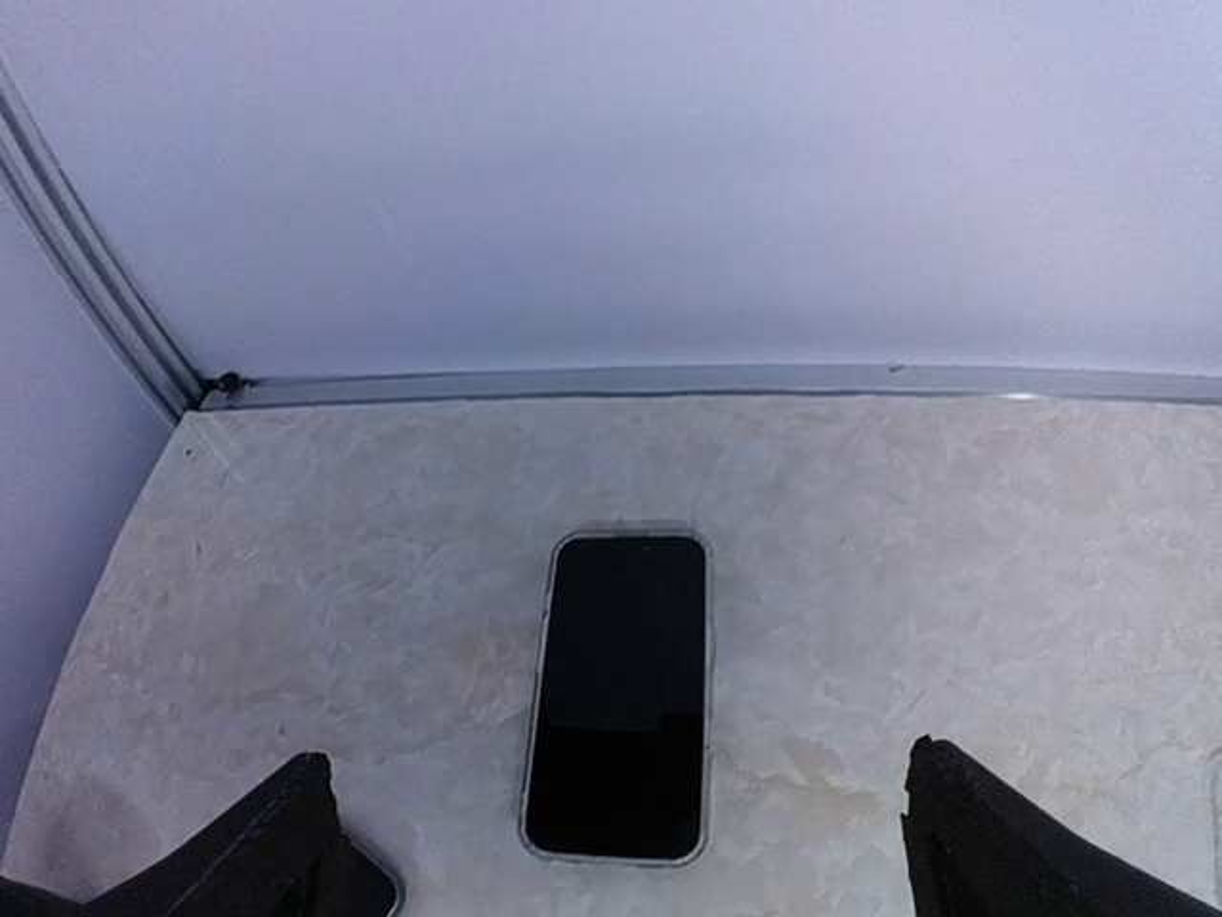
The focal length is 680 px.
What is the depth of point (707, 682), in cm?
26.8
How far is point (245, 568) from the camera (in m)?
0.350
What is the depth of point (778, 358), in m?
0.404
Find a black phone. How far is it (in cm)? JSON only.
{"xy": [619, 692], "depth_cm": 26.9}
